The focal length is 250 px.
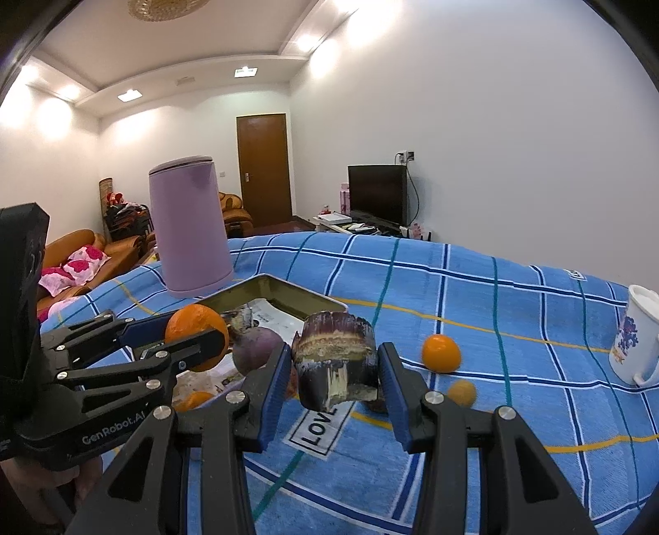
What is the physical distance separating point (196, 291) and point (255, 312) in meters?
0.141

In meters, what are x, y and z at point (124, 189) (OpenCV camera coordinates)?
(-3.474, -1.568, 2.933)

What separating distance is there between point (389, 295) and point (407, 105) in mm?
1798

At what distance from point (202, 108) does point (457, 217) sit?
423.3 cm

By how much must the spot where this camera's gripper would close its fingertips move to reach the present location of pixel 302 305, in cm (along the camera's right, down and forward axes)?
(-3.8, -1.0, 17.6)

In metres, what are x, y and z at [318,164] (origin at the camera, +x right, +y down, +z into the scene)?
(-0.187, -1.581, 3.090)

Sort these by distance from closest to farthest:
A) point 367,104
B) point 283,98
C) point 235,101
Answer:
point 367,104 < point 235,101 < point 283,98

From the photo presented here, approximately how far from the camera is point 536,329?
246 mm

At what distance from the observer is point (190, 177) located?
31.7 cm

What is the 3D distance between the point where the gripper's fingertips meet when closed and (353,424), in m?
0.084

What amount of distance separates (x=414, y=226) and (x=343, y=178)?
1.282 metres

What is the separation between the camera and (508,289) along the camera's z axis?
0.924 ft

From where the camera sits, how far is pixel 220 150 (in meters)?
3.502

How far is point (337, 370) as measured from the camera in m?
0.098

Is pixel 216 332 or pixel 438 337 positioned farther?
pixel 438 337

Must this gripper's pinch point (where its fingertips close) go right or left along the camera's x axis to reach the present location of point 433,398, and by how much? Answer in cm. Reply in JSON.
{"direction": "right", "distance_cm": 3.2}

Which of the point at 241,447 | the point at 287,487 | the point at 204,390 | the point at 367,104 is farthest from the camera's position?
the point at 367,104

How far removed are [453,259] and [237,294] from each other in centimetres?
29.9

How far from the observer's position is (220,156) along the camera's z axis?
11.604ft

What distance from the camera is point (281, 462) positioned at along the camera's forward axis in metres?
0.142

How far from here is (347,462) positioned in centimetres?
14.1

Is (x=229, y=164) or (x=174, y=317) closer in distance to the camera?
(x=174, y=317)

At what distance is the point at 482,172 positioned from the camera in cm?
113.5

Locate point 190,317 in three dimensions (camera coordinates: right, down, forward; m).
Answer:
(-0.095, 0.023, 0.149)

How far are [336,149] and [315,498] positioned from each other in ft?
9.636

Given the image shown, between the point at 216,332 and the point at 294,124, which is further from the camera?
the point at 294,124

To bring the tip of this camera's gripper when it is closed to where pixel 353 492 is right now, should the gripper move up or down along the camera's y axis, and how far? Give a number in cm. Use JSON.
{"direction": "down", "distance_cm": 9.6}
